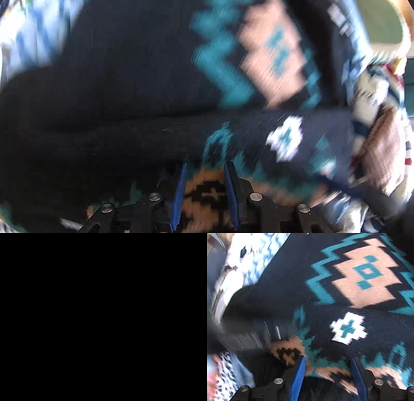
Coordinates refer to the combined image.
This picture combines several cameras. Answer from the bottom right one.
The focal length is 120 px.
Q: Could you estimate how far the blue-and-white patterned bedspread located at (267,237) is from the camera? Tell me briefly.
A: Estimated at 36.5 centimetres.
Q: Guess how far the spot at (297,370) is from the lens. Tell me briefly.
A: Approximately 8.9 centimetres.
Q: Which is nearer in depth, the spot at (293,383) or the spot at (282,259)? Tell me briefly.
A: The spot at (293,383) is closer to the camera.
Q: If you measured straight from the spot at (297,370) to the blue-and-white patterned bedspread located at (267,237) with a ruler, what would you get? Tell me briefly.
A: Best guess: 47.4 centimetres.
